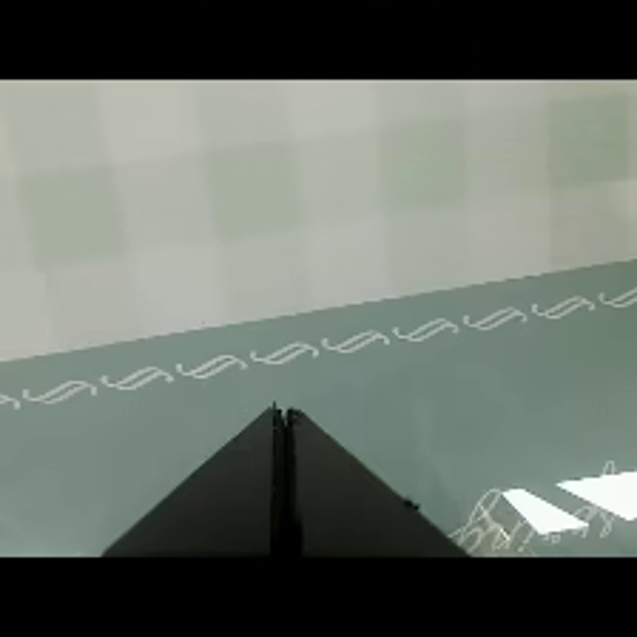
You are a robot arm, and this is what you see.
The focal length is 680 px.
Prompt: So is the spot at (x=166, y=194) further from the camera than 10 cm, would you say? True or false?
Response: True

Prompt: Say whether the spot at (x=513, y=362) is located less than 50 cm from the camera that shot this. True or false?
Response: True

Prompt: What distance is there between the spot at (x=513, y=362) and the spot at (x=46, y=314) in centimetres? A rough figure will do.
Response: 23 cm

